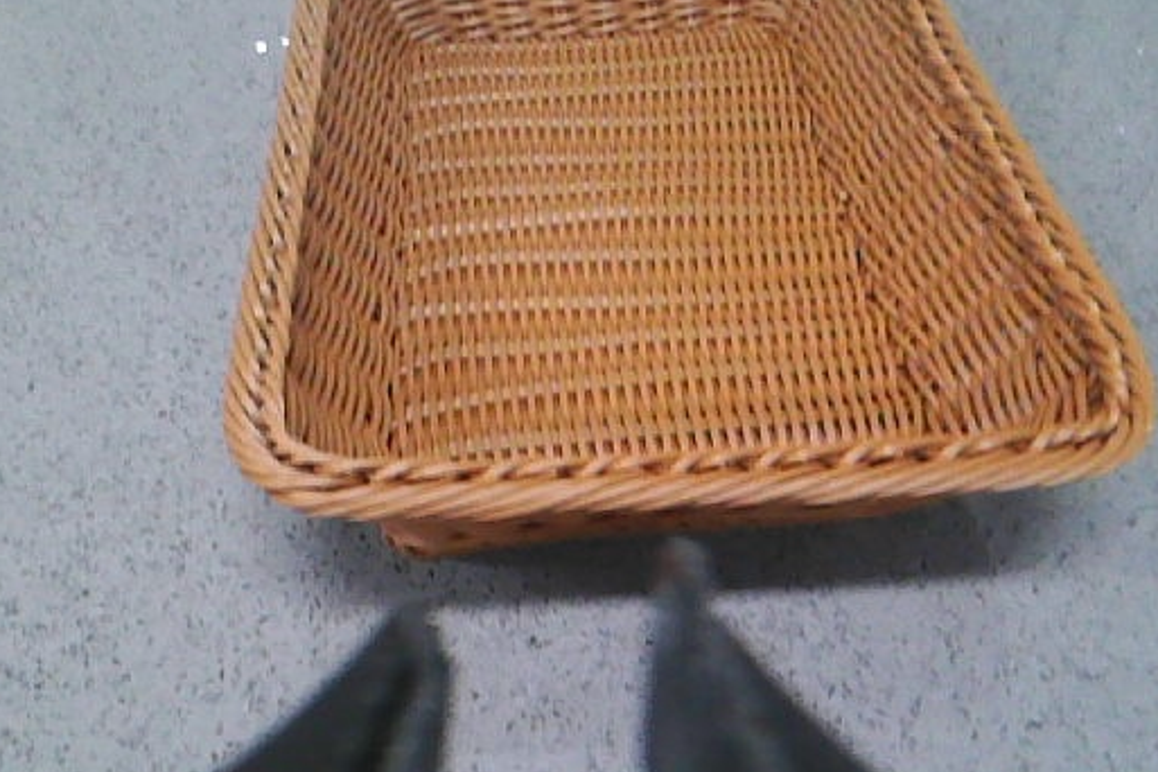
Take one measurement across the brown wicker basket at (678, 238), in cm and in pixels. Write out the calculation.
True size ≈ 24.3 cm
Opposite edges: (253, 248), (1086, 248)
Size in pixels = 1086 - 253 = 833 px
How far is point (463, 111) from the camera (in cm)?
47.2
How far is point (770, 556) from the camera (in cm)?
33.2
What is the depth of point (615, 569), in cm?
32.9
